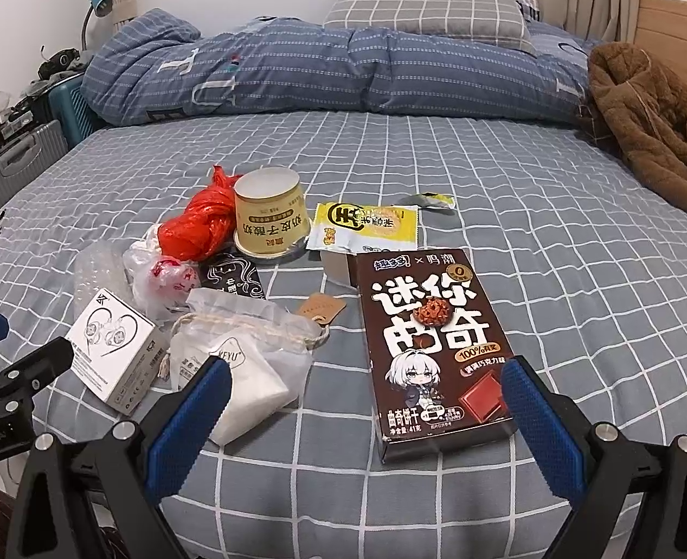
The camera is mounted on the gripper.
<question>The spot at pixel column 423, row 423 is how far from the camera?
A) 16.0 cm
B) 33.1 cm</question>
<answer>A)</answer>
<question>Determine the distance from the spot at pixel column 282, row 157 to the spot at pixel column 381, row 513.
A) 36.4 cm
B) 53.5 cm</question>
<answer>B)</answer>
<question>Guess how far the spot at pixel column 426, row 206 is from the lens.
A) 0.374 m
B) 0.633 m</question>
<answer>A)</answer>
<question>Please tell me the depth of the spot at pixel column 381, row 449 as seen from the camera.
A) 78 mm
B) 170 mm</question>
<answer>B)</answer>
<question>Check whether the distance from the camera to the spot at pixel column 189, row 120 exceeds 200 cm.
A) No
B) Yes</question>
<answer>A)</answer>
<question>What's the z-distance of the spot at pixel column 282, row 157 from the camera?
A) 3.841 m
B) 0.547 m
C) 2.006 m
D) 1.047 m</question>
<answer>B)</answer>
